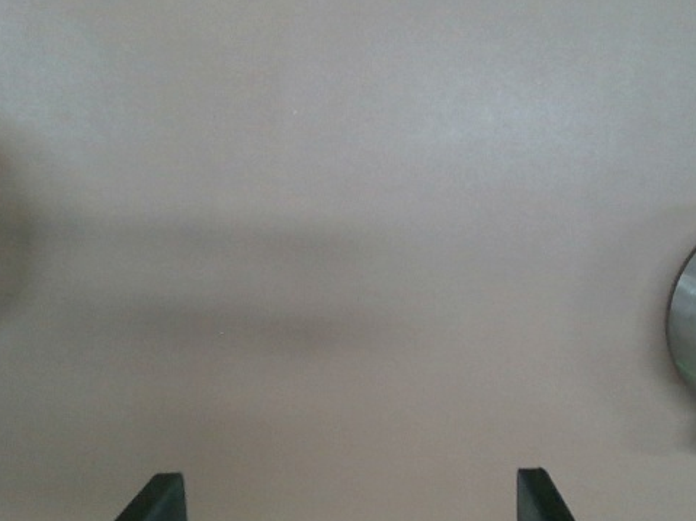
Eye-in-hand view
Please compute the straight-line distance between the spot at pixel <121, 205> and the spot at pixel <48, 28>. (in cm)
18.0 cm
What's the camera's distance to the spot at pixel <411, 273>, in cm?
57.8 cm
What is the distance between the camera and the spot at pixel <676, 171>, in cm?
53.6 cm
